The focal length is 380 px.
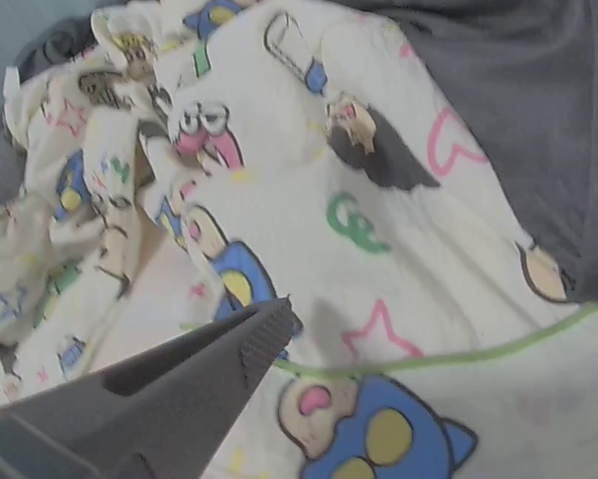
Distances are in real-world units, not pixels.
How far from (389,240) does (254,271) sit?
41 millimetres

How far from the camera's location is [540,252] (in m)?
0.090

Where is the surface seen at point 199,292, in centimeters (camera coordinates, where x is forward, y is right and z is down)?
(16.4, -3.9, 2.1)

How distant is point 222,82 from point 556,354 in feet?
0.503

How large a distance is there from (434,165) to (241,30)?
0.103 meters

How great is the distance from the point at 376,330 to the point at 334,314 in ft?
0.042

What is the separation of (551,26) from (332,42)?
7.8cm

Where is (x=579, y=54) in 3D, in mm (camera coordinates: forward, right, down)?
(68, 66, -43)

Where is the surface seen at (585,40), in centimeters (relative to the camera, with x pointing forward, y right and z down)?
(6.6, 6.8, -4.6)

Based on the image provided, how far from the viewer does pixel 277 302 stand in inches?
4.12

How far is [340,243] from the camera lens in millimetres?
111

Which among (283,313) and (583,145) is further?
(283,313)

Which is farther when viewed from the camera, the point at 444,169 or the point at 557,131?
the point at 444,169

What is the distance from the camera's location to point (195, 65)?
17.3 cm

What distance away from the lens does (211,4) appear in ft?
0.604

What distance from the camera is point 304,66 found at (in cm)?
14.2

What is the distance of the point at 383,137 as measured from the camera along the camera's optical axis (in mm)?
124

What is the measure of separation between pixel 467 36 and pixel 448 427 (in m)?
0.113

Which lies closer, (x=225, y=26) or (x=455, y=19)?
(x=455, y=19)

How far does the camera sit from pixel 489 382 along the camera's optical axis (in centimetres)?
8.7

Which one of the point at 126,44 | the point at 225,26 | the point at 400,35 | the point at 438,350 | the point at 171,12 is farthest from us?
the point at 126,44

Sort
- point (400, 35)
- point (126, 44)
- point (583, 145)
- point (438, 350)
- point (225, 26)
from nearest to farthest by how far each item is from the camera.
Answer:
point (583, 145) < point (438, 350) < point (400, 35) < point (225, 26) < point (126, 44)

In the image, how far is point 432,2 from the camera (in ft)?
0.389
